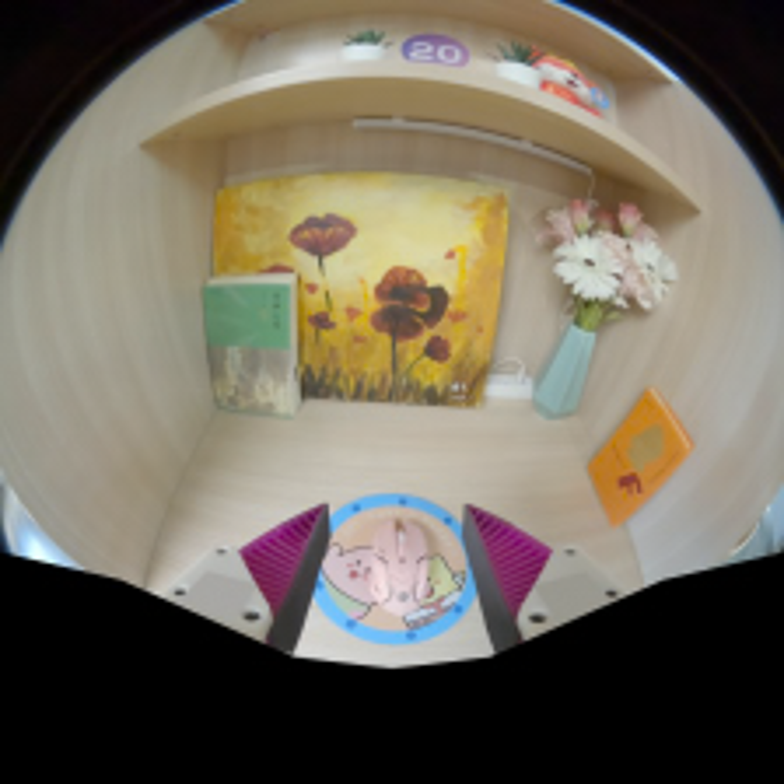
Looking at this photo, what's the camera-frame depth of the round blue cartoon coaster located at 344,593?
about 30.3 centimeters

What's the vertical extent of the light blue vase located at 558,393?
about 19.0 centimeters

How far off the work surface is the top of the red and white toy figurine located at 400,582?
about 4.3 centimeters

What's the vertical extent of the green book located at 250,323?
about 23.3 centimeters

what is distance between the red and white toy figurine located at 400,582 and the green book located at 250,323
about 43.2 centimeters

